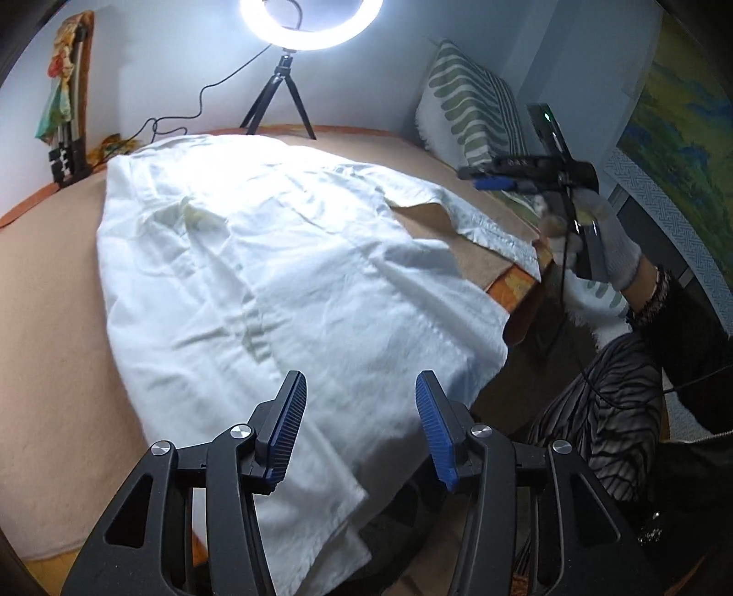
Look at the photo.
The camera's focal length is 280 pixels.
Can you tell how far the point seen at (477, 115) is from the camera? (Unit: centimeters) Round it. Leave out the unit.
67
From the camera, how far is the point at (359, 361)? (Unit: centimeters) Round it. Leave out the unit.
21
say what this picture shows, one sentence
A wrist or gripper camera view of a white garment laid out on a tan surface, with a person holding a black handheld device at the right.
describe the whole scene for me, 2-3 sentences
A white garment is spread out on a tan-covered surface, lit by a bright ring light at the back. On the right, a gloved hand holds a black handheld device with a cable. Black gripper jaws with ridged blue-tinted pads are in the foreground.
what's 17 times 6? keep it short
It's 102
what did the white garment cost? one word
Unknown
